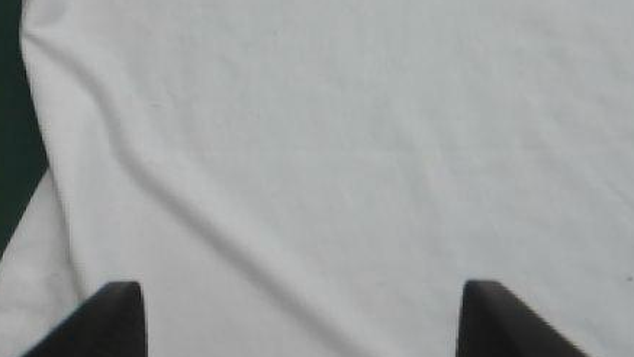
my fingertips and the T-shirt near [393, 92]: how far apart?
about 27.0 cm

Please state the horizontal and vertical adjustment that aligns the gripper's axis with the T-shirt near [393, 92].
5.0 cm to the right and 3.7 cm down

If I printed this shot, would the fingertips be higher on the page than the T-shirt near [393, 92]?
no

